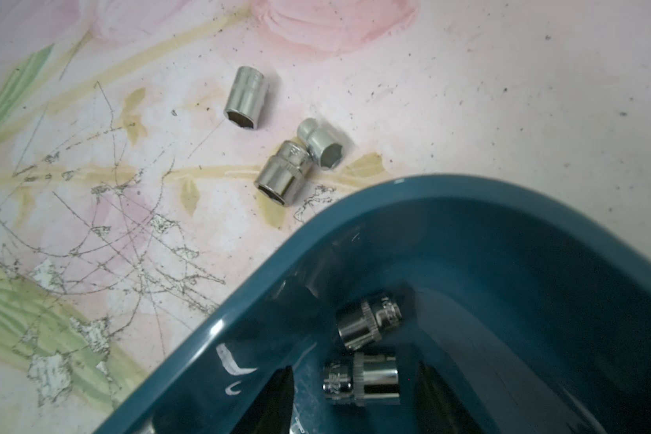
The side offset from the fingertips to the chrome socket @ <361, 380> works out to 4 mm to the right.
